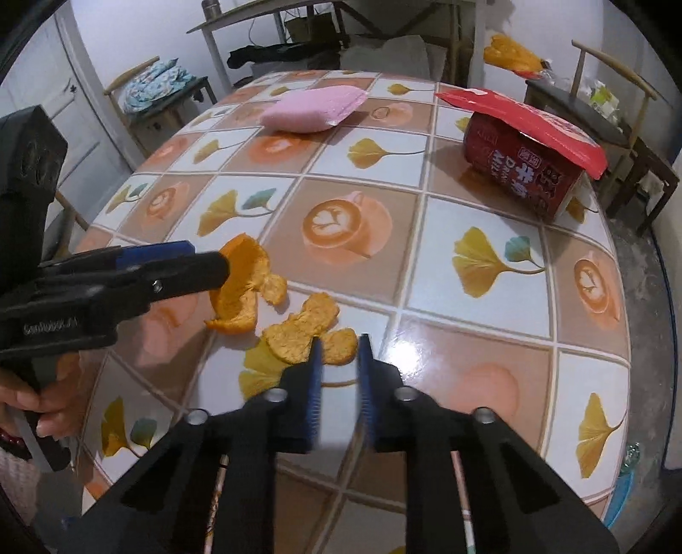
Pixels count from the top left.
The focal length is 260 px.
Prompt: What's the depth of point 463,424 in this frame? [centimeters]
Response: roughly 6.8 centimeters

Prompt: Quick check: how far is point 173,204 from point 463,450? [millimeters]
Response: roughly 283 millimeters

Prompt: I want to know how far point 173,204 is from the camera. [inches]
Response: roughly 8.5 inches

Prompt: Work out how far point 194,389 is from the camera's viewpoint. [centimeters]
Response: roughly 12.5 centimeters

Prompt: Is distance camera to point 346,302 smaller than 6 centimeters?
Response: no

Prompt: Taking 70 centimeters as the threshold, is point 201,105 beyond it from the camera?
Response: yes

